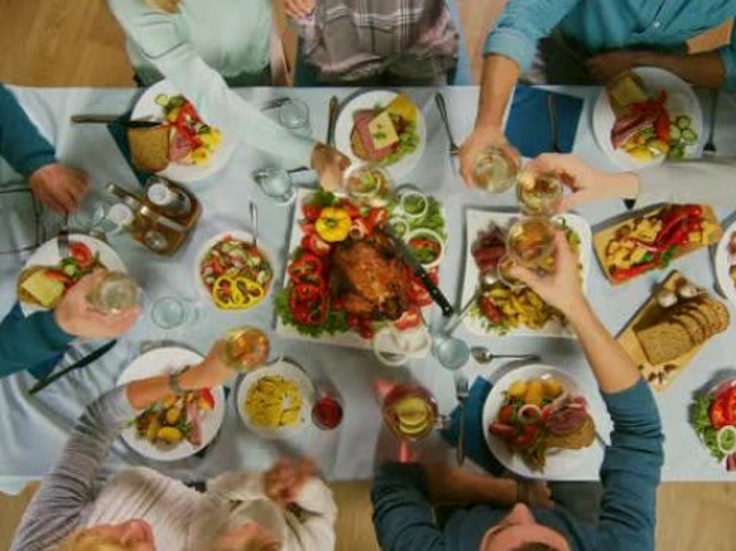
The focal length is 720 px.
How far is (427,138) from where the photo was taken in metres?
1.75

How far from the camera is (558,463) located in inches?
63.9

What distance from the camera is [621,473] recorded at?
155 cm

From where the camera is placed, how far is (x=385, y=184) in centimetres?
165

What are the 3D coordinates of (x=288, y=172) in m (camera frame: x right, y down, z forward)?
(-0.19, -0.24, 1.72)

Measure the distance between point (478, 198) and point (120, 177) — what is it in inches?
34.0

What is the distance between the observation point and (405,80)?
6.65 feet

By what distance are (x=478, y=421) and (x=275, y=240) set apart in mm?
642

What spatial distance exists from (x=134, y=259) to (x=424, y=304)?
27.3 inches

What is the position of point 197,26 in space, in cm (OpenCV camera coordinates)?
(-41, -59, 174)

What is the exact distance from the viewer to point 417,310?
5.39ft

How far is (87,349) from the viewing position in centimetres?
172

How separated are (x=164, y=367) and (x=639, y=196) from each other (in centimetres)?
117

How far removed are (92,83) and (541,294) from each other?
206 centimetres

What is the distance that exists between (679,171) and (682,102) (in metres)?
0.20

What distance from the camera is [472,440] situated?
66.0 inches

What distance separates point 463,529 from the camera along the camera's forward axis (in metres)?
1.58

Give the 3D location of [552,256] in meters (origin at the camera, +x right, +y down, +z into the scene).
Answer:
(0.40, -0.04, 1.56)
